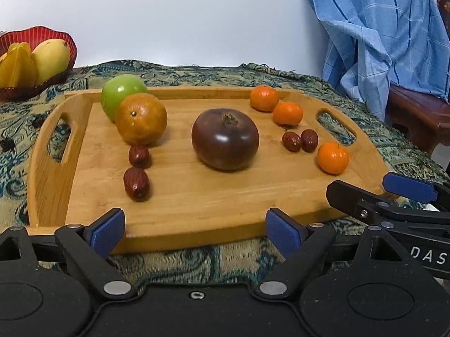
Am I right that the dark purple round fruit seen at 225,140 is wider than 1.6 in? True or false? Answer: true
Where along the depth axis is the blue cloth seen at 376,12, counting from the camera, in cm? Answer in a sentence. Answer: The blue cloth seen at 376,12 appears at a camera distance of 55 cm.
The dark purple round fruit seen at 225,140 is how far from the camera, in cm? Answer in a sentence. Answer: Looking through the camera, the dark purple round fruit seen at 225,140 is about 24 cm away.
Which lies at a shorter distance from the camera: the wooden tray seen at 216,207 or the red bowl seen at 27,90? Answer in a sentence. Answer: Comparing the wooden tray seen at 216,207 and the red bowl seen at 27,90, the smaller distance from the camera belongs to the wooden tray.
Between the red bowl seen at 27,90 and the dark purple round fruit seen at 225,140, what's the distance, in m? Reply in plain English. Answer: Straight-line distance, the red bowl seen at 27,90 to the dark purple round fruit seen at 225,140: 0.38 m.
